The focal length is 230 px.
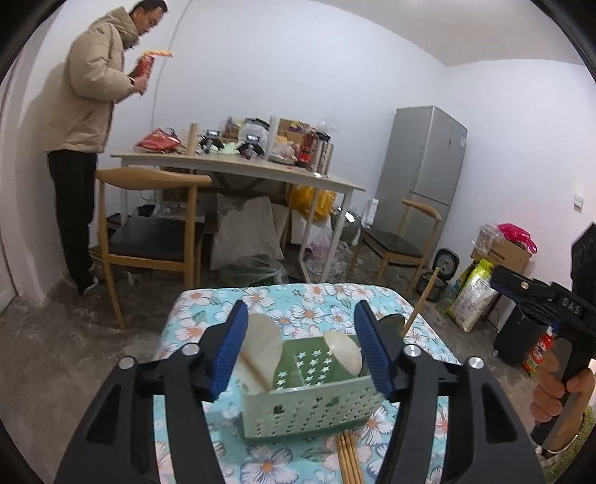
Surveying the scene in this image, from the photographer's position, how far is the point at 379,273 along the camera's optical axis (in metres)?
1.342

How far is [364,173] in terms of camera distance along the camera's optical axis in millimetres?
2299

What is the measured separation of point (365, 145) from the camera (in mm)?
2172

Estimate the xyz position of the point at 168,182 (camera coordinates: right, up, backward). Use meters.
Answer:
(-0.363, 0.193, -0.549)

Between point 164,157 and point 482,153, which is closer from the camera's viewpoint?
point 164,157

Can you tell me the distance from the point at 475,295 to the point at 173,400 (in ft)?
5.944

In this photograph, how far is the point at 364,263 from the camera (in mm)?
2060

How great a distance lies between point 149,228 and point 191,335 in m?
0.718

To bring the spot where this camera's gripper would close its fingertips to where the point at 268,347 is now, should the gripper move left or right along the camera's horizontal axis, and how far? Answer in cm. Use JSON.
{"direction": "left", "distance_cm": 3.0}

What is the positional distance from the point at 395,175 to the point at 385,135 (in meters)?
0.507

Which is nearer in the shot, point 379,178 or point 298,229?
point 298,229

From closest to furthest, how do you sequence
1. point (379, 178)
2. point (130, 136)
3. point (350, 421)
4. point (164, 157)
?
1. point (350, 421)
2. point (164, 157)
3. point (130, 136)
4. point (379, 178)

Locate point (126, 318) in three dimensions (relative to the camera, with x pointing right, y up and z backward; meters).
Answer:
(-0.820, -0.323, -0.831)

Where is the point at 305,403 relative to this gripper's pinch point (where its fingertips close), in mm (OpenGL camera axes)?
(7, -110, -53)

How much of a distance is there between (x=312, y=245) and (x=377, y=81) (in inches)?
75.78

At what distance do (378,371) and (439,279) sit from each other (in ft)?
6.596

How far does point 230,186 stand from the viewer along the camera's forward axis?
1.807 metres

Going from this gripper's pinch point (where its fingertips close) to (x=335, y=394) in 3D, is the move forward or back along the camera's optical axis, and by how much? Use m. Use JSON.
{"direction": "forward", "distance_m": 0.058}

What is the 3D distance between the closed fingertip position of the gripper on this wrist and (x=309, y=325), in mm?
325

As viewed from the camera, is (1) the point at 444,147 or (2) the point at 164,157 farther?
(1) the point at 444,147

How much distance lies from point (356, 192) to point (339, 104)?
0.965 m

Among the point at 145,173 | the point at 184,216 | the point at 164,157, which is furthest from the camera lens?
the point at 184,216

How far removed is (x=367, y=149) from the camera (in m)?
2.191

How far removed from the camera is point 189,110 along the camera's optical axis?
1.703m

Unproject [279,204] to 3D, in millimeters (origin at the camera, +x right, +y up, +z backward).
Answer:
(-142, 366, -1762)

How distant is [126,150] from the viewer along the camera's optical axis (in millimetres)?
1465

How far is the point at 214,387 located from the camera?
0.065 m
